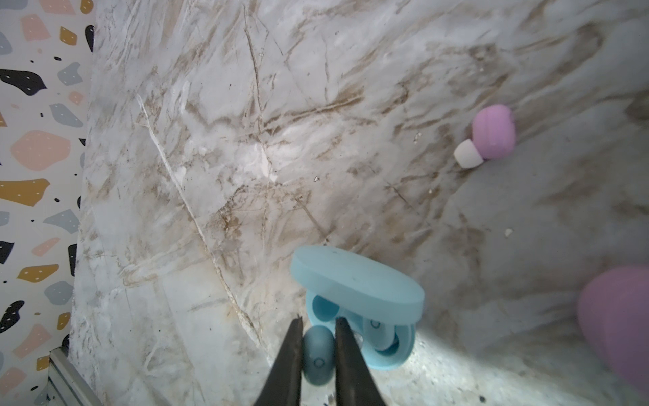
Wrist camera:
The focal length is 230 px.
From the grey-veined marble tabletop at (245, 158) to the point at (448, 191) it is 14.4 cm.
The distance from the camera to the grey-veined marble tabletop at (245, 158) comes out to 18.3 cm.
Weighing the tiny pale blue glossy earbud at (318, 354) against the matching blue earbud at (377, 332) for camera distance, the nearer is the tiny pale blue glossy earbud.
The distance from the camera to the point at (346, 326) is 8.8 cm.
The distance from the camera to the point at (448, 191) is 11.5 cm.
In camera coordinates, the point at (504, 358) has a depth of 10.1 cm.
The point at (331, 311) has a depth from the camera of 12.5 cm.
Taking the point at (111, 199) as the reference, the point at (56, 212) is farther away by 7.9 cm.
